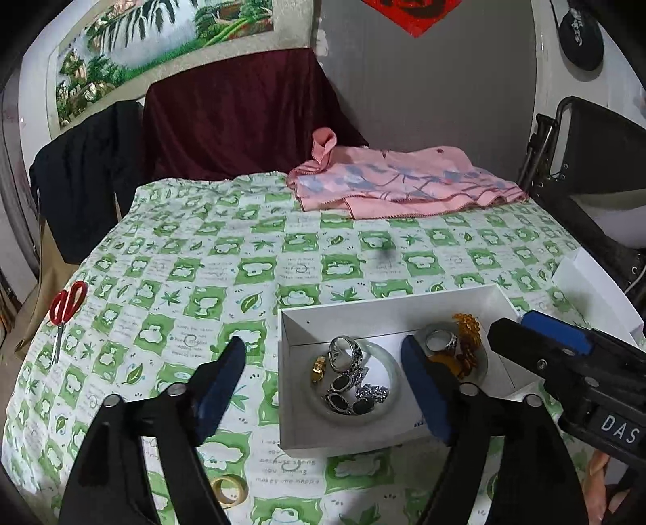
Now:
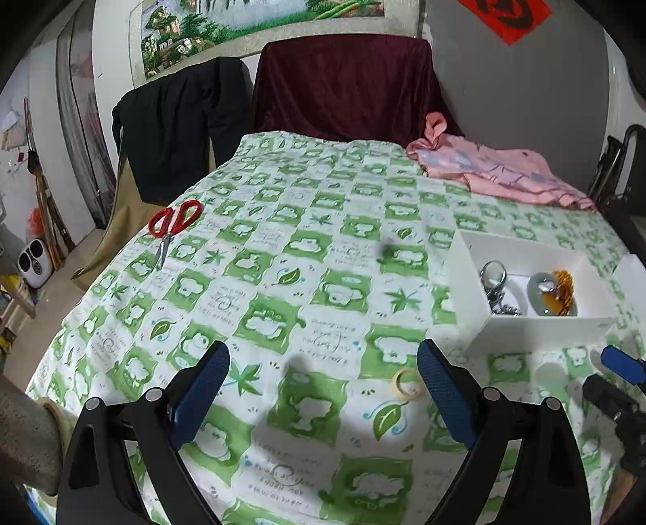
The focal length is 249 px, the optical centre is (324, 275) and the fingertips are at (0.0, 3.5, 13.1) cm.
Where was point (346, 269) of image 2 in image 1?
[180, 363]
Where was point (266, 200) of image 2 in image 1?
[133, 276]
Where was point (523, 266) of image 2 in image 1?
[402, 322]
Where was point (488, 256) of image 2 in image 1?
[336, 329]
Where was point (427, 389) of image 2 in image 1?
[248, 494]
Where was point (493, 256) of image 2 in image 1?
[344, 327]
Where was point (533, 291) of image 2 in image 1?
[415, 357]
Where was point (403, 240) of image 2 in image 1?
[245, 314]
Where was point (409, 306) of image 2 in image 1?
[234, 405]
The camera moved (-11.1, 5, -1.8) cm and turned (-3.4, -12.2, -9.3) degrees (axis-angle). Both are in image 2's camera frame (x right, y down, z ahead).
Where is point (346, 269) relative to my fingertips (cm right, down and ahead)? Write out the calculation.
Match in image 1: (180, 363)
Lens distortion: too large to triangulate
Depth by eye: about 21.8 cm
Right of the camera = (x - centre x) * depth / focal length = (346 - 324) * 21.8 / 249 = 1.9 cm
Down from the camera = (y - centre y) * depth / focal length = (269 - 275) * 21.8 / 249 = -0.5 cm
From the fingertips = (right, down, depth) - fingertips = (1.9, -0.5, 21.8) - (0.0, 3.5, 13.1) = (1.9, -4.0, 8.7) cm
Between the fingers? no
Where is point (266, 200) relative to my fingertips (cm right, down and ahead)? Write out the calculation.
Match in image 1: (133, 276)
Lens distortion: too large to triangulate
Depth by eye: about 32.3 cm
Right of the camera: about -7.9 cm
Down from the camera: about -10.1 cm
From the fingertips = (right, down, depth) - fingertips = (-7.9, -10.1, 32.3) - (0.0, 3.5, 13.1) = (-7.9, -13.6, 19.2) cm
Between the fingers? no
